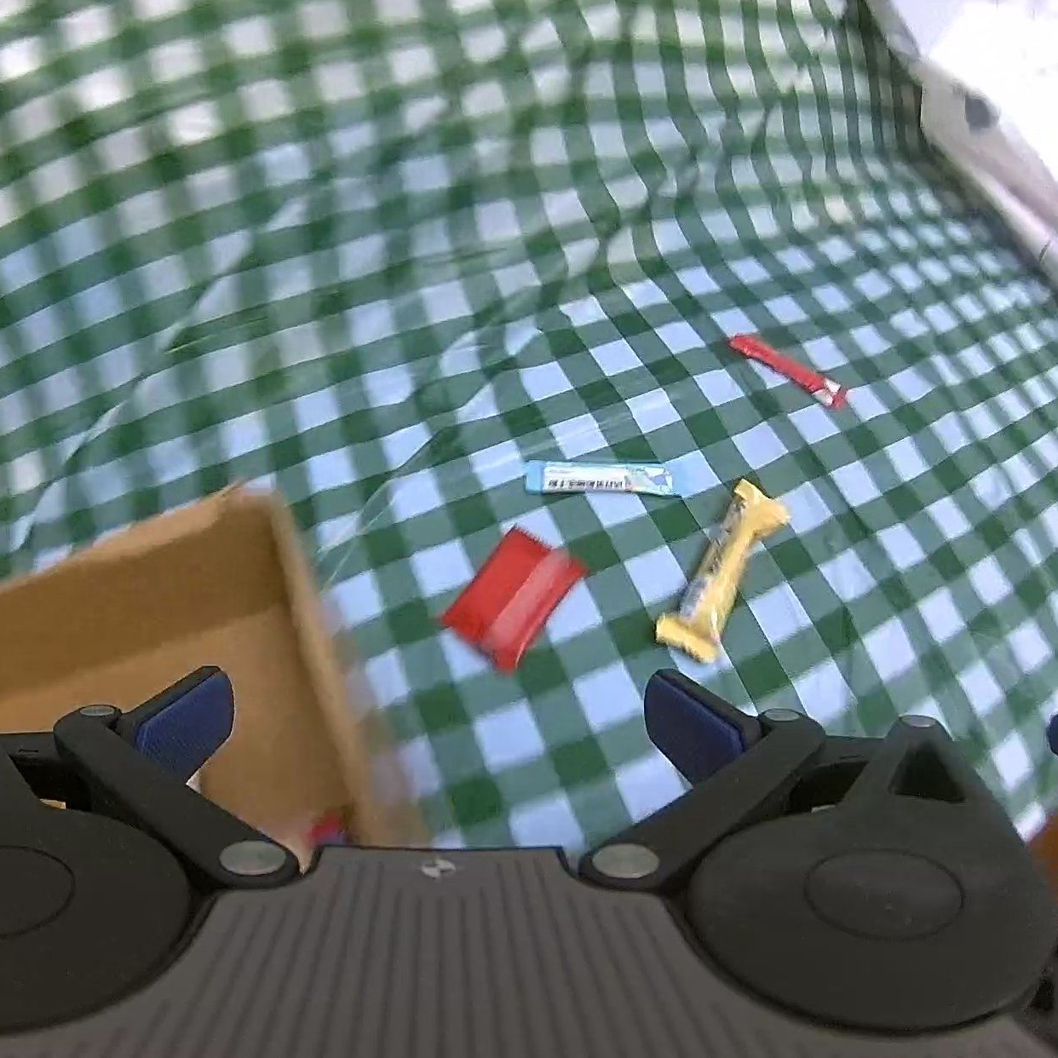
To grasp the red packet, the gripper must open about 5.1 centimetres.
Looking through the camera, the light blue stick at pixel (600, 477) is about 40.4 centimetres away.
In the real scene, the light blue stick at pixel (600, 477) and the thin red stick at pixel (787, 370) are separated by 18.4 centimetres, point to point.
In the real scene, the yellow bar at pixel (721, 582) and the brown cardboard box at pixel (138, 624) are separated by 33.2 centimetres, point to point.
